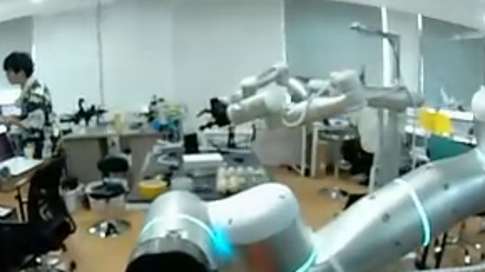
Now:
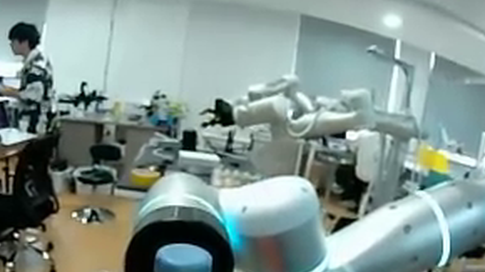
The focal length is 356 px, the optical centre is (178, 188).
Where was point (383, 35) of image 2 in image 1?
[368, 5]
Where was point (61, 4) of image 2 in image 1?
[45, 25]
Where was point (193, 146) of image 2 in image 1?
[195, 148]
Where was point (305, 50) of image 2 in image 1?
[293, 31]
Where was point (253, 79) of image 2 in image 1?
[245, 70]
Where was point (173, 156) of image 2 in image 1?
[177, 161]
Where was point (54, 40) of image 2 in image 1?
[44, 61]
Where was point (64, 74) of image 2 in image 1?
[60, 94]
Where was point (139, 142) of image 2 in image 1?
[144, 151]
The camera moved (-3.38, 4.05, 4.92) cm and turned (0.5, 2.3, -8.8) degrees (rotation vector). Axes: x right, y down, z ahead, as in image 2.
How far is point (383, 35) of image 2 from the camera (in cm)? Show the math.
In image 1: (368, 5)
Lens distortion: too large to triangulate
Estimated depth ≈ 435.0 cm
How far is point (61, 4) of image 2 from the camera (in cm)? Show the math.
In image 1: (45, 25)
Lens distortion: too large to triangulate
Estimated depth ≈ 459.7 cm
